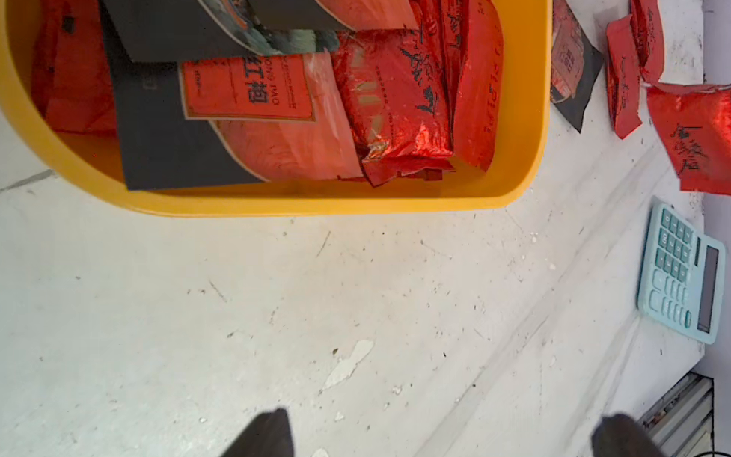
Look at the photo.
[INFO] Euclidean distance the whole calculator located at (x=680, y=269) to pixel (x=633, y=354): 4.5 in
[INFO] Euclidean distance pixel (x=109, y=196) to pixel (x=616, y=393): 19.7 in
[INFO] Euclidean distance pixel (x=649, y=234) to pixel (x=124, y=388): 19.8 in
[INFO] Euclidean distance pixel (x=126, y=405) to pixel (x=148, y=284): 1.7 in
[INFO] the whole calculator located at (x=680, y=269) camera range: 21.3 in
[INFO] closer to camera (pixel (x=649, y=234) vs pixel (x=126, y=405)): pixel (x=126, y=405)
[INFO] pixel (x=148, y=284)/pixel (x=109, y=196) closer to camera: pixel (x=109, y=196)
